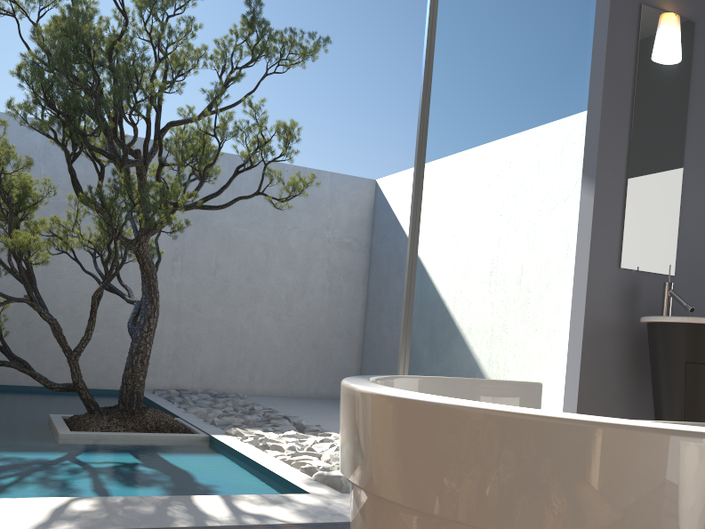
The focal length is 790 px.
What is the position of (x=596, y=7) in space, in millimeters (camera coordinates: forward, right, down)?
(3871, 1175, -1227)

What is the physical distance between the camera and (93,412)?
5619 mm

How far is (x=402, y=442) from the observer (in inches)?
36.7

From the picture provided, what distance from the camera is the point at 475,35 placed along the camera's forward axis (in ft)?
11.8

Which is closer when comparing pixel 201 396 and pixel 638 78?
pixel 638 78

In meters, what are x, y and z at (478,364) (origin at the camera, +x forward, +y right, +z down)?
(3.54, 0.57, 0.46)

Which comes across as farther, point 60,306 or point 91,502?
point 60,306

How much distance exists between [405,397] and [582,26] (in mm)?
3367

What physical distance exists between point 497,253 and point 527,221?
0.23 m

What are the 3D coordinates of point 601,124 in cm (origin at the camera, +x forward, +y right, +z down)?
(374, 117, -66)

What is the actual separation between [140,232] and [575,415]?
4740 mm

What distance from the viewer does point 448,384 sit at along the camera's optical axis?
4.95 ft

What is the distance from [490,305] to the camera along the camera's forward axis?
11.7ft

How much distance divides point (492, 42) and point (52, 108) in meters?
2.84

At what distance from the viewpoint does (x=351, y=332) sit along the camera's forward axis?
9.69m

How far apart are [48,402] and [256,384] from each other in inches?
100

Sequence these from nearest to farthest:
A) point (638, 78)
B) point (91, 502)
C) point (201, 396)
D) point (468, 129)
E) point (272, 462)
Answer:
1. point (91, 502)
2. point (468, 129)
3. point (638, 78)
4. point (272, 462)
5. point (201, 396)

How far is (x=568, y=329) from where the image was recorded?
376 centimetres

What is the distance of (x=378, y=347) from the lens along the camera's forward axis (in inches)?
368

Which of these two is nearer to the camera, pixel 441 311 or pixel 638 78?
pixel 441 311

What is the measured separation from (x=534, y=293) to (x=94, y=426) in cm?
332

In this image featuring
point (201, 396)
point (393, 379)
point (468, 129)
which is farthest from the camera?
point (201, 396)

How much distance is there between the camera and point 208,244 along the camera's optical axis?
9023 millimetres
